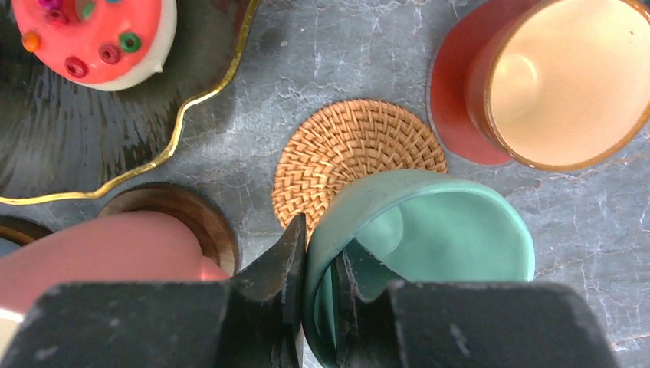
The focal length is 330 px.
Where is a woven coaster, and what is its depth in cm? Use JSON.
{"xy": [345, 146], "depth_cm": 18.2}
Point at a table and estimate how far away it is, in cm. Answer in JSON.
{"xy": [582, 230], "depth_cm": 19.8}
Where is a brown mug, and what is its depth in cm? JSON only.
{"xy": [567, 77], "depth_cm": 13.8}
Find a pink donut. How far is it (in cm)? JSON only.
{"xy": [100, 31], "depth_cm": 13.0}
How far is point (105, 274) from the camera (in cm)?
11.9
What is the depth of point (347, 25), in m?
0.168
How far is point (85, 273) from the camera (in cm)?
11.4
